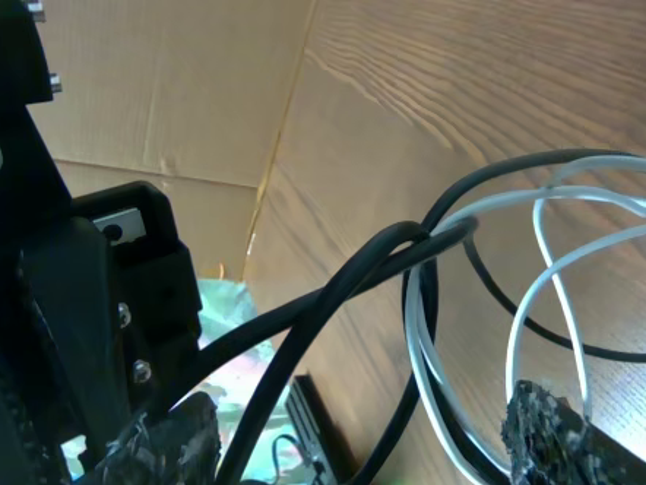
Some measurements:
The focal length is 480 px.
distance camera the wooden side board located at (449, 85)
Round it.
47 centimetres
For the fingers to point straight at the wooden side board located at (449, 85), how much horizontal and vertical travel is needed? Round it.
right by 10 centimetres; up by 3 centimetres
